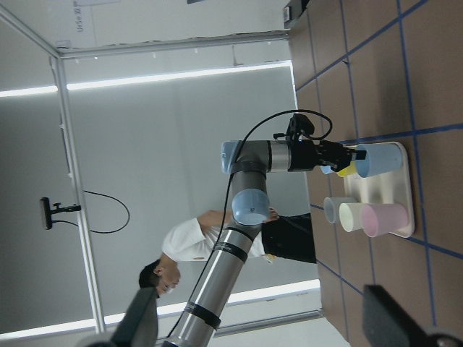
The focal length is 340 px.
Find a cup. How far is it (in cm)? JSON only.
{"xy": [383, 158], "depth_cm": 72.9}
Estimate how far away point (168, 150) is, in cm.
240.8
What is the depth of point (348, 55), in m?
0.927
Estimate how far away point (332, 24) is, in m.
0.991
